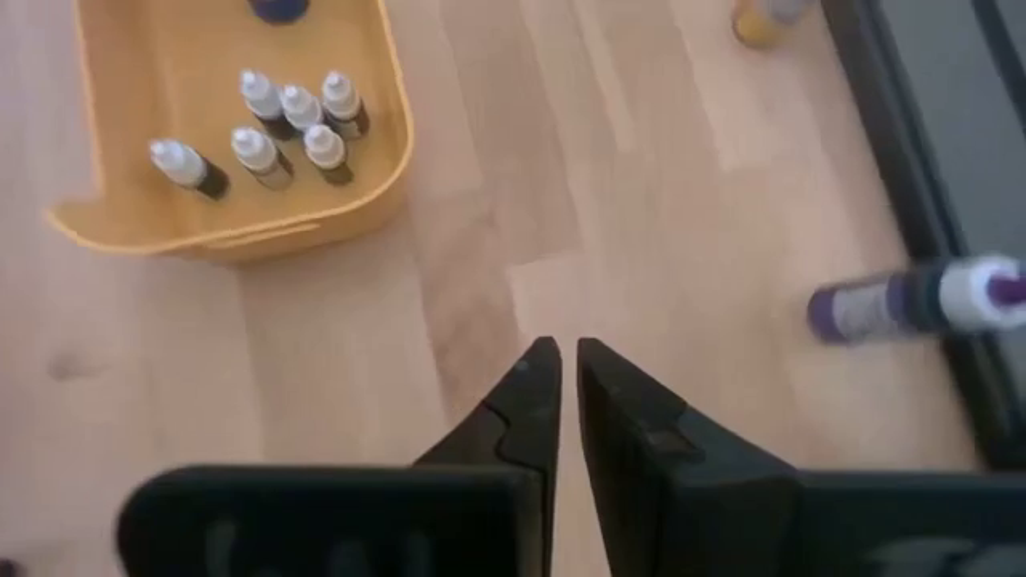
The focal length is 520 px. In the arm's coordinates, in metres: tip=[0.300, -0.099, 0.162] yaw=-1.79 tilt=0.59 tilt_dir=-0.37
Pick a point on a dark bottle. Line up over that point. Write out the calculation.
Dark bottle: pixel (914, 300)
Spot straight below the gripper: (498, 395)
Offset right in the picture: about 0.181 m
Offset up in the picture: about 0.039 m
Picture right, in the arm's axes = (cos(yaw), sin(yaw)) = (cos(-1.79), sin(-1.79)) = (-0.217, -0.976)
Picture up, in the arm's axes = (-sin(yaw), cos(yaw)) = (0.976, -0.217)
Move = offset right * picture right + offset up * picture up = 0.181 * (-0.217, -0.976) + 0.039 * (0.976, -0.217) = (-0.001, -0.185) m
Goal = tip + move = (0.300, -0.099) + (-0.001, -0.185) = (0.299, -0.284) m
Distance to move = sqrt((-0.001)^2 + (-0.185)^2) = 0.185 m
Lined up before the move (within 0.02 m)? 0.185 >= 0.02, so no
